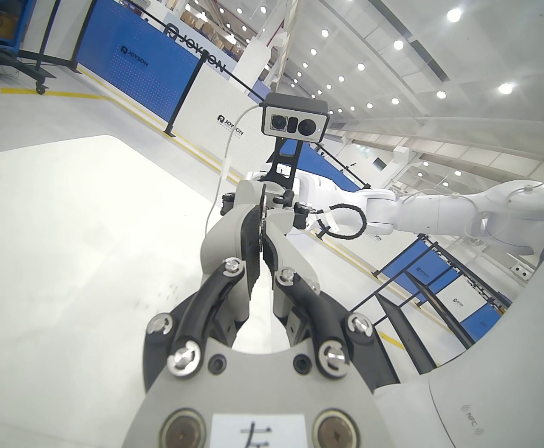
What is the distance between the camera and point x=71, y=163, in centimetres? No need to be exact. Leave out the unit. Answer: 39
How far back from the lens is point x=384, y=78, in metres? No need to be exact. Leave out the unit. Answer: 4.29
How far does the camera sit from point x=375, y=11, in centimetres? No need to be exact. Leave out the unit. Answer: 320
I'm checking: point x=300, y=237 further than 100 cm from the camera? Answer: Yes
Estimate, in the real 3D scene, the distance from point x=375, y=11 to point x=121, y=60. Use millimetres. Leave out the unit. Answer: 4178
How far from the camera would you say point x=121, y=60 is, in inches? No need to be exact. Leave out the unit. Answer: 96
